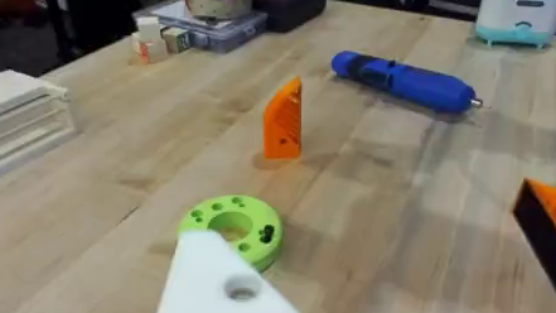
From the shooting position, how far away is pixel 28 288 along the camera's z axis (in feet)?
1.182

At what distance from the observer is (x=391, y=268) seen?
371mm

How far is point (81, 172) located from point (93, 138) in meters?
0.068

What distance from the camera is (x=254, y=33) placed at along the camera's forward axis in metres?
0.793

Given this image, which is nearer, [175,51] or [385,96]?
[385,96]

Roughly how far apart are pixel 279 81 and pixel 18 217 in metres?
0.374

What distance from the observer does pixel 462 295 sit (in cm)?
34.7

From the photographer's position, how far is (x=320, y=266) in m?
0.374

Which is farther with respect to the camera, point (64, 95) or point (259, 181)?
point (64, 95)

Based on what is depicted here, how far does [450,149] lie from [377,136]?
84 millimetres

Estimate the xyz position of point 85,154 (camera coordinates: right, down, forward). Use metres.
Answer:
(-0.209, -0.002, 0.512)

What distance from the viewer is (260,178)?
475 millimetres

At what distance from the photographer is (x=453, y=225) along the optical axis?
1.357ft

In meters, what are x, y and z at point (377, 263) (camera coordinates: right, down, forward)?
(0.084, 0.089, 0.377)

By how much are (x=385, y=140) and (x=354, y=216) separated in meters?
0.142

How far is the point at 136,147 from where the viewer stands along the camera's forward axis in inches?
20.61

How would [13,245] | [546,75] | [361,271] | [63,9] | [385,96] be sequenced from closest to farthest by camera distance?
[361,271] < [13,245] < [385,96] < [546,75] < [63,9]

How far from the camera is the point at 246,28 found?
30.15 inches

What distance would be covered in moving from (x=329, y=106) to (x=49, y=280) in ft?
1.239

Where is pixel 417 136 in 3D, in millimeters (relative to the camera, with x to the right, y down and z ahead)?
(167, -23, 539)

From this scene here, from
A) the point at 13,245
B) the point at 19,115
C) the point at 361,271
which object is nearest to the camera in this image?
the point at 361,271

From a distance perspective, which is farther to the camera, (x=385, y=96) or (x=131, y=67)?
(x=131, y=67)

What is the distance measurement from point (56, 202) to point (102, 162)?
0.232 feet
